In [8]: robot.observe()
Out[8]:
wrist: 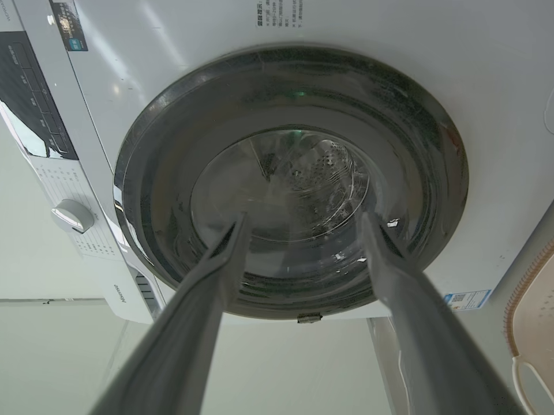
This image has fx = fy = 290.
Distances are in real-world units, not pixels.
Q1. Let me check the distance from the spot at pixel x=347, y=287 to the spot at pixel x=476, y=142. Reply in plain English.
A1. Taking depth into account, the spot at pixel x=347, y=287 and the spot at pixel x=476, y=142 are 31.8cm apart.

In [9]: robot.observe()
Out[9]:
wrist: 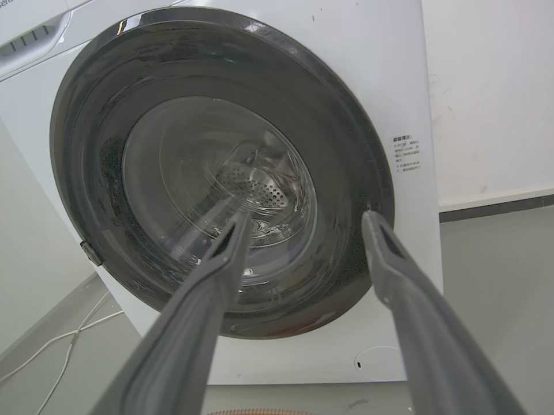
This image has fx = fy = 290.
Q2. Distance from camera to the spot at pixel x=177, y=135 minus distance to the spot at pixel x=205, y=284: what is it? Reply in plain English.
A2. Along the optical axis, the spot at pixel x=177, y=135 is offset behind the spot at pixel x=205, y=284 by 34.5cm.

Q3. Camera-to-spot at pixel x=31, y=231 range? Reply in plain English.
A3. Looking through the camera, the spot at pixel x=31, y=231 is about 115.3cm away.

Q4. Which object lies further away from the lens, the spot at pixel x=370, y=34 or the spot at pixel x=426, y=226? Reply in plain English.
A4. Of the spot at pixel x=370, y=34 and the spot at pixel x=426, y=226, the one farther from the camera is the spot at pixel x=426, y=226.

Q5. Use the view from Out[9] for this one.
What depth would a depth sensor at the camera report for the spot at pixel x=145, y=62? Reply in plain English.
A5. The camera is separated from the spot at pixel x=145, y=62 by 34.5cm.

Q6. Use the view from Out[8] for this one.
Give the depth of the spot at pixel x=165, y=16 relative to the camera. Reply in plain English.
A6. The picture puts the spot at pixel x=165, y=16 at a depth of 29.1cm.

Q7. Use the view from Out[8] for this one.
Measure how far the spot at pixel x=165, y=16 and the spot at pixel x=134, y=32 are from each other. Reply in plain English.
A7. The straight-line distance between the spot at pixel x=165, y=16 and the spot at pixel x=134, y=32 is 3.8cm.

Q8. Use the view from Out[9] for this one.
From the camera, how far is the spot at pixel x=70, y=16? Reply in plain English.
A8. The spot at pixel x=70, y=16 has a depth from the camera of 38.8cm.

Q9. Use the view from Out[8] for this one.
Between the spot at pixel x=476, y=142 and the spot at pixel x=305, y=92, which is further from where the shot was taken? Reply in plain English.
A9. In terms of distance to the camera, between the spot at pixel x=305, y=92 and the spot at pixel x=476, y=142 the larger belongs to the spot at pixel x=476, y=142.

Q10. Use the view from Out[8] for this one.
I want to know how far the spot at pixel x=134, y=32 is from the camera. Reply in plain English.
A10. From the lens, the spot at pixel x=134, y=32 is about 30.2cm away.

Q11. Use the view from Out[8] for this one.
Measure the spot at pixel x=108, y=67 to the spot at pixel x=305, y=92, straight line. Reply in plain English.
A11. The spot at pixel x=108, y=67 and the spot at pixel x=305, y=92 sit about 22.6cm from each other.

